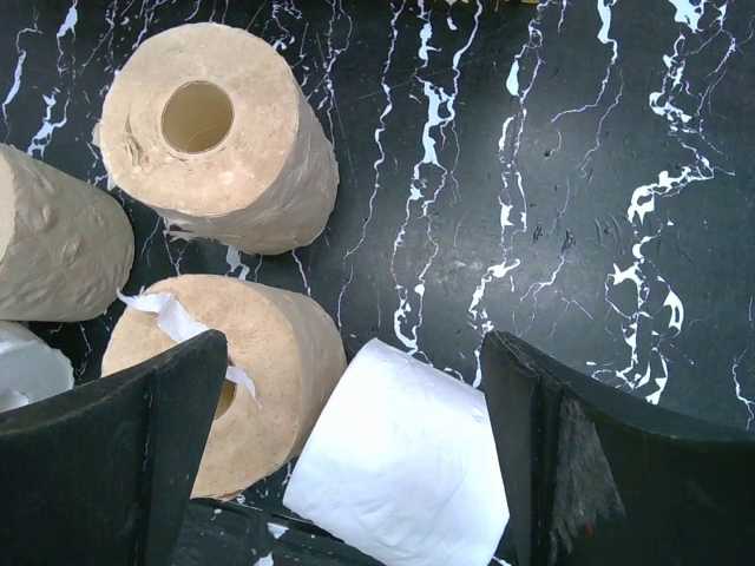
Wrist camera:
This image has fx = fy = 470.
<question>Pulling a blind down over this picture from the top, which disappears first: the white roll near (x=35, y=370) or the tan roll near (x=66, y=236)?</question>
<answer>the tan roll</answer>
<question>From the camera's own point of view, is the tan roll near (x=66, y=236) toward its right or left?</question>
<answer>left</answer>
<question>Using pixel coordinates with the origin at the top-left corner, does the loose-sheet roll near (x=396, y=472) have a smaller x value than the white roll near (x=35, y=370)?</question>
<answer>no</answer>
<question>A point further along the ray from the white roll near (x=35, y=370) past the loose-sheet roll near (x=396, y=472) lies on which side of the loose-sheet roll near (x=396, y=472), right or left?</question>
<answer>right</answer>
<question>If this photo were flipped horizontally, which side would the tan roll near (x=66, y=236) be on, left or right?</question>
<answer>right</answer>
